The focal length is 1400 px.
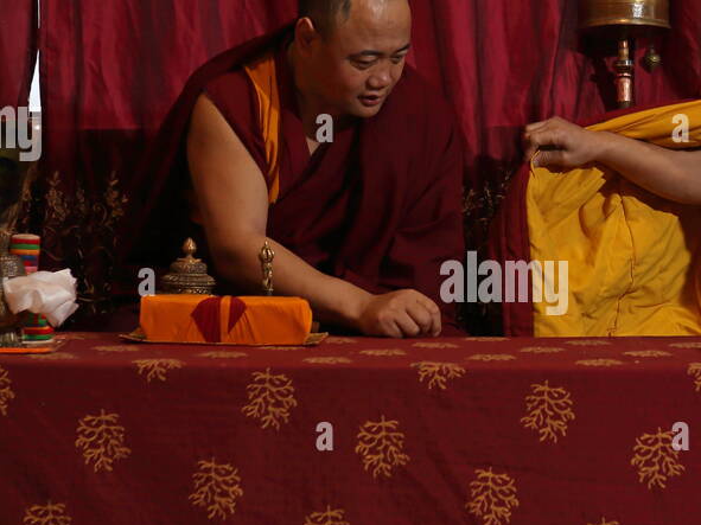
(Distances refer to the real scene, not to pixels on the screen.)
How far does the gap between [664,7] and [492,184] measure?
65 cm

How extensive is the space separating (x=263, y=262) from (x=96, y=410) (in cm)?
62

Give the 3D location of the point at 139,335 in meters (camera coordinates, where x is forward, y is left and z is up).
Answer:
(3.01, 0.44, -0.16)

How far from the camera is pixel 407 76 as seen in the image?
3.49 metres

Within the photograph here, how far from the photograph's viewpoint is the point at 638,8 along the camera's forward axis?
3.62 m

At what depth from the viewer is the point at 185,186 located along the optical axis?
11.4ft

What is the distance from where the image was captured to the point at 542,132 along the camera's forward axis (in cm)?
336

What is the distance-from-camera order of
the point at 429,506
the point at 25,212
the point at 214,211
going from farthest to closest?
1. the point at 25,212
2. the point at 214,211
3. the point at 429,506

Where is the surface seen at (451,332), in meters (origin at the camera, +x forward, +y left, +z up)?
(3.27, -0.23, -0.16)

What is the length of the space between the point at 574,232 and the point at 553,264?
108 millimetres

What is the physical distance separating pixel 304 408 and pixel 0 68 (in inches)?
71.4

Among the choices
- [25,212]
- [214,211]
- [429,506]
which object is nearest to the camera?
[429,506]

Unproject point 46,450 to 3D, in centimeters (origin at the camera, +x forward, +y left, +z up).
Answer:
(256, 54, -34)

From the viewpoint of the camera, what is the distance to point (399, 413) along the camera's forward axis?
249cm

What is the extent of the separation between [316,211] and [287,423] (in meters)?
0.93

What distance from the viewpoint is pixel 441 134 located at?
3.46m

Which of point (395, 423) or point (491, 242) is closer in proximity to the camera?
point (395, 423)

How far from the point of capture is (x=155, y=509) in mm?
2537

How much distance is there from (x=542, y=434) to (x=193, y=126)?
1.29 m

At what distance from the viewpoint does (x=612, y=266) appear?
3.41m

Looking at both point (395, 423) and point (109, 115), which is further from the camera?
point (109, 115)

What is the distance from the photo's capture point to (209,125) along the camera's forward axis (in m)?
3.32
